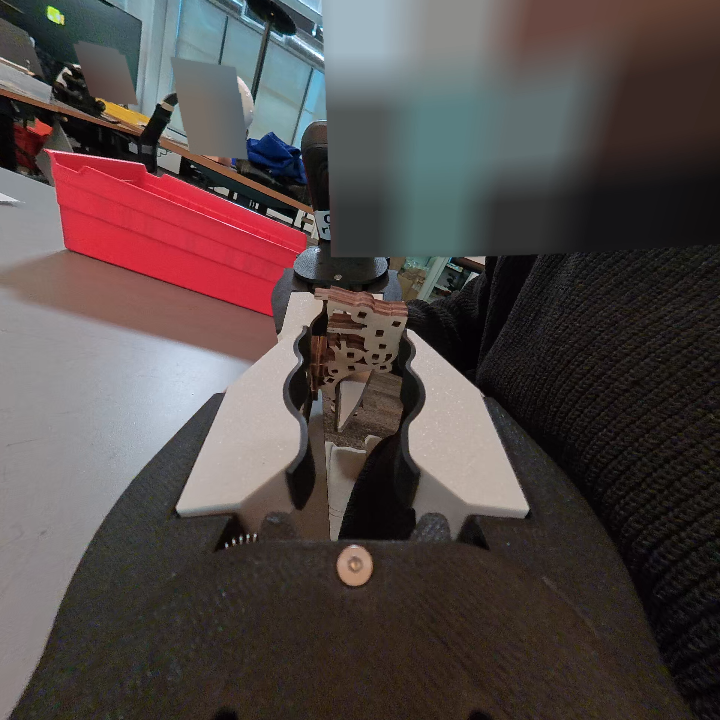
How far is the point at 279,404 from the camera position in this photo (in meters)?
0.09

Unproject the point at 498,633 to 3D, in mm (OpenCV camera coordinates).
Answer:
(20, 39, 43)

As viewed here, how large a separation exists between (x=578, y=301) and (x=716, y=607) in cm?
14.5

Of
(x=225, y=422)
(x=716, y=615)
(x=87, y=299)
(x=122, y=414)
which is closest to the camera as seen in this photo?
(x=225, y=422)

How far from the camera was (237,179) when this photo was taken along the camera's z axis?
142.5 centimetres

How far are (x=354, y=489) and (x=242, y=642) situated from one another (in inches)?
8.30

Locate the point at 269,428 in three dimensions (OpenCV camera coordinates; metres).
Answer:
(-0.024, 0.018, 0.081)

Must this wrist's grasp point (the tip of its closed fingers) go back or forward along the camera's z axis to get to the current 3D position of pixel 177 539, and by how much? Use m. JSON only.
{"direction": "back", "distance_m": 0.095}

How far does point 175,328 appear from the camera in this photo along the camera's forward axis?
0.32m

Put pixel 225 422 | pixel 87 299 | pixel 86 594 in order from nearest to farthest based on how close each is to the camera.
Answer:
pixel 86 594 → pixel 225 422 → pixel 87 299

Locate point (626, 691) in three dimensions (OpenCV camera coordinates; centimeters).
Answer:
(3.4, 4.2, 3.9)

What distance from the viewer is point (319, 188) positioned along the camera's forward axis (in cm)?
20.1

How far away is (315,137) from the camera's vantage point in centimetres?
17.8

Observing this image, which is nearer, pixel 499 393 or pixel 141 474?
pixel 141 474

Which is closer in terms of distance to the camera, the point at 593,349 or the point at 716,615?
the point at 716,615

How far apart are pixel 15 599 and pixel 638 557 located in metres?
0.26

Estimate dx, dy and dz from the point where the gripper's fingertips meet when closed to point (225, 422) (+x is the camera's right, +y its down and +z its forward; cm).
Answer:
(-3.7, 3.2, -7.0)

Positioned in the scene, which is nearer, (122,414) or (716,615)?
(716,615)

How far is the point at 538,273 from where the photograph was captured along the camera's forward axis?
0.843 ft

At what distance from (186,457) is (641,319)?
201 mm

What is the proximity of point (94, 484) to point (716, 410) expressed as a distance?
293 millimetres

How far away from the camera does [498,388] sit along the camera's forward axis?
9.04 inches

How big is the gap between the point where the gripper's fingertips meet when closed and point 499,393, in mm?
135

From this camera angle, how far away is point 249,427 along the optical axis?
0.266 ft

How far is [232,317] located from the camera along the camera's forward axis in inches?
15.45

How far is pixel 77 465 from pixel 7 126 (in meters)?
3.42

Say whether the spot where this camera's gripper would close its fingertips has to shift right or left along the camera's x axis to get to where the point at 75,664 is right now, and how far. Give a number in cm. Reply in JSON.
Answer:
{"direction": "left", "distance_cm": 4.1}
